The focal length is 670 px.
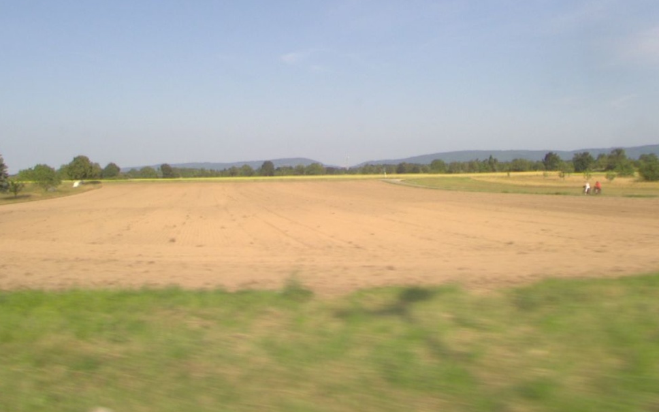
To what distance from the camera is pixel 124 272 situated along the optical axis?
47.2 feet

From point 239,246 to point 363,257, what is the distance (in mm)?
5248

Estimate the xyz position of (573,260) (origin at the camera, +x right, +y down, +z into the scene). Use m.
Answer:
(5.57, 1.20, 15.55)

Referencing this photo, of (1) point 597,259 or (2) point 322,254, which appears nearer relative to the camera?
(1) point 597,259

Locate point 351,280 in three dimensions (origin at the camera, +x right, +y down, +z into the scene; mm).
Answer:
(405, 1343, 12567)

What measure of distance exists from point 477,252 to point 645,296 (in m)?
11.3

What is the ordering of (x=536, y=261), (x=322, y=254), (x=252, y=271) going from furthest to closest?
(x=322, y=254) → (x=536, y=261) → (x=252, y=271)

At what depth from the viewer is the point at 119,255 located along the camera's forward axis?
62.4 feet

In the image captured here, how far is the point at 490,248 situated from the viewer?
19.6m

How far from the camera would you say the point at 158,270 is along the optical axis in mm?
14532

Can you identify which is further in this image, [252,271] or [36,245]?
[36,245]

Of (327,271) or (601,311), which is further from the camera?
(327,271)

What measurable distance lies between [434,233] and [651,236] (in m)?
7.52

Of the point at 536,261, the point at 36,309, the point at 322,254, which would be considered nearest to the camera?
the point at 36,309

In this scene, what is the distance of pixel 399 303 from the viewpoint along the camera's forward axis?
7.30m

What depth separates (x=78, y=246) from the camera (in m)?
22.0

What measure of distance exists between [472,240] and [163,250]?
10.3m

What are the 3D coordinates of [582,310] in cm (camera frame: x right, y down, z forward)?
(238, 94, 644)

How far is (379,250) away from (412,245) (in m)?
1.96

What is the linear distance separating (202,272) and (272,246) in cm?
703

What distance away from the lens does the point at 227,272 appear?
1390 cm

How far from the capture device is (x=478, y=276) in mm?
12490

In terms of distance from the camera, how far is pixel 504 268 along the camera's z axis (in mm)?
14159
